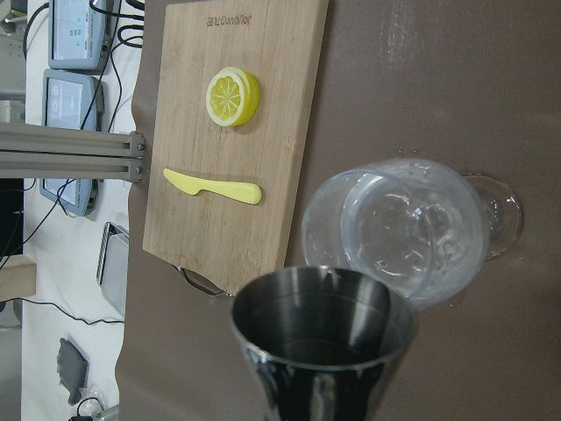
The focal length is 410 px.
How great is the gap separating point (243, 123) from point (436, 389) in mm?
321

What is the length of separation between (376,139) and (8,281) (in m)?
1.077

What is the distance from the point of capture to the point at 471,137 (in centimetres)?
32.6

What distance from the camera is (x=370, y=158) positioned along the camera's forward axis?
0.380 m

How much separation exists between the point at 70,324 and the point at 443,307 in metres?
0.949

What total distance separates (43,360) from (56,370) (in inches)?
3.27

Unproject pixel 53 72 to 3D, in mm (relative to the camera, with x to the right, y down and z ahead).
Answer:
(-509, -314, 907)

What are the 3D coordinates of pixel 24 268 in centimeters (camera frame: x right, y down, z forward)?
(-68.5, 14.9, 108.4)

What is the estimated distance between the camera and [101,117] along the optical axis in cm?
84.6

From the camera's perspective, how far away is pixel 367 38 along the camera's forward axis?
1.226 feet

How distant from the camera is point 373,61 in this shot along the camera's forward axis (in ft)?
1.220

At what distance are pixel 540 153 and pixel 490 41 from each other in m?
0.094

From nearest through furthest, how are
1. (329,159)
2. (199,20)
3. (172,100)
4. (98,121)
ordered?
(329,159)
(199,20)
(172,100)
(98,121)

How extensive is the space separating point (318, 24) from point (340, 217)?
270 millimetres

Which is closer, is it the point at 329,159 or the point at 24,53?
the point at 329,159

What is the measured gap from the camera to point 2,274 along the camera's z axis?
3.425ft

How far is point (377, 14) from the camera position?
367mm

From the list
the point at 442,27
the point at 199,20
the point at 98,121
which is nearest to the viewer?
the point at 442,27

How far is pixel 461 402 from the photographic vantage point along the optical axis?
1.123 ft

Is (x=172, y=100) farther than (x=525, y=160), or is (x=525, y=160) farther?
(x=172, y=100)

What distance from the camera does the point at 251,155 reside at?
449 mm

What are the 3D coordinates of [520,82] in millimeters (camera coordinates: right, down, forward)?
(178, -97, 303)

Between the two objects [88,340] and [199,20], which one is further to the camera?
[88,340]
